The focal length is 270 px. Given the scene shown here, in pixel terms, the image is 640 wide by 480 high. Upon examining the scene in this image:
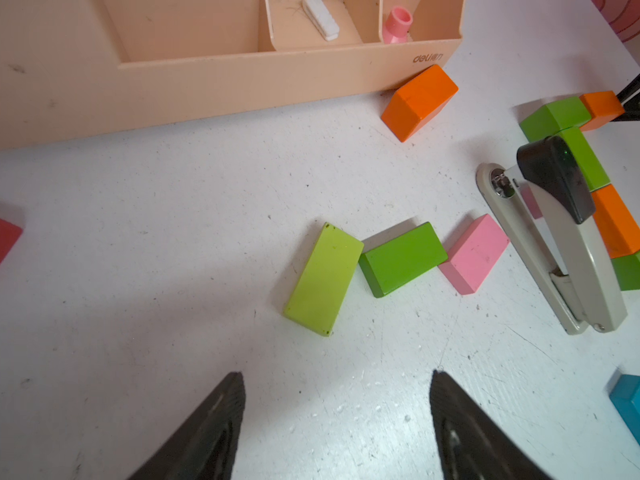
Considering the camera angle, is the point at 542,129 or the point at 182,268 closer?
the point at 182,268

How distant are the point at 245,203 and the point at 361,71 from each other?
125mm

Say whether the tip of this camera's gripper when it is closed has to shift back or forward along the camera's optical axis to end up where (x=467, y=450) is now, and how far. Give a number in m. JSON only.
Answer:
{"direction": "back", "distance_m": 0.026}

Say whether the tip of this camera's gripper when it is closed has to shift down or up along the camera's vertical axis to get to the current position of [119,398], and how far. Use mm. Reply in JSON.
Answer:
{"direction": "down", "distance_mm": 22}

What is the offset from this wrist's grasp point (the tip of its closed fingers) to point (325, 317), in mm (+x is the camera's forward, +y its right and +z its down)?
(59, -2, -7)

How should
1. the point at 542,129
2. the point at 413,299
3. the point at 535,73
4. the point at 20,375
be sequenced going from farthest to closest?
the point at 535,73 > the point at 542,129 > the point at 413,299 > the point at 20,375

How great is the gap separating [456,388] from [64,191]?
0.208 meters

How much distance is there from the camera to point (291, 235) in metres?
0.179

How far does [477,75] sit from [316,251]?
0.266 meters

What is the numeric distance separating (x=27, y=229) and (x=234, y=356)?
0.122m

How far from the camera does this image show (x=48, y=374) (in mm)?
133

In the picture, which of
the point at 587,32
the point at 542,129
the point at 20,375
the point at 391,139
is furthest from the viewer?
the point at 587,32

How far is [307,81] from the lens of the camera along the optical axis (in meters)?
0.186

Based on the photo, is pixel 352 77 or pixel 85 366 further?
pixel 352 77

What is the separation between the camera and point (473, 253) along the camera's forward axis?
0.630ft

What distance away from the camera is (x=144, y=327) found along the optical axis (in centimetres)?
14.6

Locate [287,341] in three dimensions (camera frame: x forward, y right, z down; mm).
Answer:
(160, -19, 56)

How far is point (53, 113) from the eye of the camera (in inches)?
5.56

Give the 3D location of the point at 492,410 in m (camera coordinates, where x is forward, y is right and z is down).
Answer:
(0.178, 0.118, 0.109)

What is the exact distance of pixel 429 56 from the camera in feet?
0.690

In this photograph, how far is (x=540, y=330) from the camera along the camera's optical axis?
205 mm

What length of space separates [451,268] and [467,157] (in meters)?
0.110

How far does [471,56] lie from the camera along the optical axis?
0.929 feet

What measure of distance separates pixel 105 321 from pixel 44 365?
0.027 meters

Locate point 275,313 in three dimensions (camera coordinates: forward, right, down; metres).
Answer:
(0.163, -0.026, 0.041)

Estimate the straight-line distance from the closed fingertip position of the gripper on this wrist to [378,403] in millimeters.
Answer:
85
